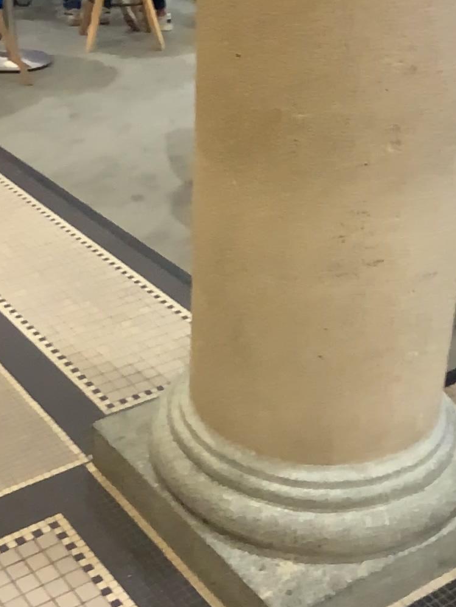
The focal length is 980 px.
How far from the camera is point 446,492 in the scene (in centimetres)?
200

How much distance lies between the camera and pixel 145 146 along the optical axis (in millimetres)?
4232

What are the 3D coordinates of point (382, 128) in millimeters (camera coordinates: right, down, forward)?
(250, -284, 1581)

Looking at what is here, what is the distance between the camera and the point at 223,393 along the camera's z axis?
6.35 feet

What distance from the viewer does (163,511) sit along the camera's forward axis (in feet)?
6.78

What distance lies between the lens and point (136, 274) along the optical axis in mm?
3178

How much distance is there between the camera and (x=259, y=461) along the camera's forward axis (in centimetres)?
193

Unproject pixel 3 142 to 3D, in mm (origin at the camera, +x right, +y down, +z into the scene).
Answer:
(-990, -714, 4272)

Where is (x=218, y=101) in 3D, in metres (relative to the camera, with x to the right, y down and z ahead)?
(-0.02, -0.35, 1.67)

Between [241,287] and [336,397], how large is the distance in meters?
0.27

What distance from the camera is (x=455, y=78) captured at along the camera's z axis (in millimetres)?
1588

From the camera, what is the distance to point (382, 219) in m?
1.66

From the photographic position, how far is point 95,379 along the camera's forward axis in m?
2.63

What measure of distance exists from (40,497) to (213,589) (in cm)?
48
